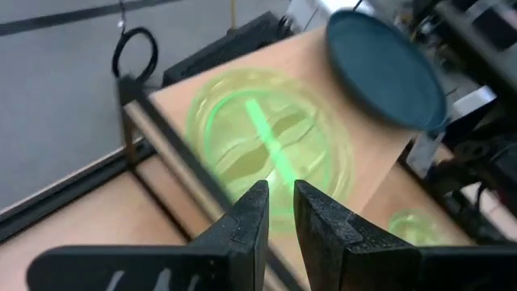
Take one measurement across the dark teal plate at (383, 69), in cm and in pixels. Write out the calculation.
Physical size ≈ 18.1 cm
Edges: (327, 27), (447, 116)
Size in the image = √((447 − 327)² + (116 − 27)²) = 149 px
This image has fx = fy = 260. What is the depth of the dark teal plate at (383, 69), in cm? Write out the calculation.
Distance = focal length × physical size ÷ size in the image = 260 × 18.1 ÷ 149 = 31.6 cm
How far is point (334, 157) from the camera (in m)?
0.25
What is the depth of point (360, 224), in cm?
6.7
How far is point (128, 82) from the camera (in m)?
0.17
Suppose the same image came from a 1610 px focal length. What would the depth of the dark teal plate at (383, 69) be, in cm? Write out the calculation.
Distance = focal length × physical size ÷ size in the image = 1610 × 18.1 ÷ 149 = 195.6 cm
